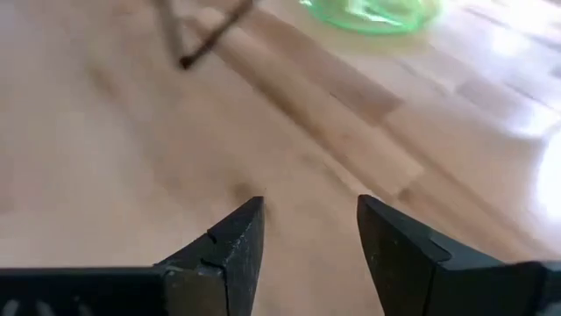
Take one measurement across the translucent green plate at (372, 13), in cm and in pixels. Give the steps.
True span ≈ 12.9 cm
Edges: (316, 17), (433, 17)
Apparent span = 433 - 316 = 117 px
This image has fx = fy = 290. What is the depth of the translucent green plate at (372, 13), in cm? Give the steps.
Depth = focal length · true span / apparent span = 290 · 12.9 / 117 = 32.0 cm
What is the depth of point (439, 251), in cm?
6.4
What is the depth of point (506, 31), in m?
0.299
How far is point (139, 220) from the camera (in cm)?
17.3
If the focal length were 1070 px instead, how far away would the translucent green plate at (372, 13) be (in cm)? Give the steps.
Depth = focal length · true span / apparent span = 1070 · 12.9 / 117 = 118.0 cm
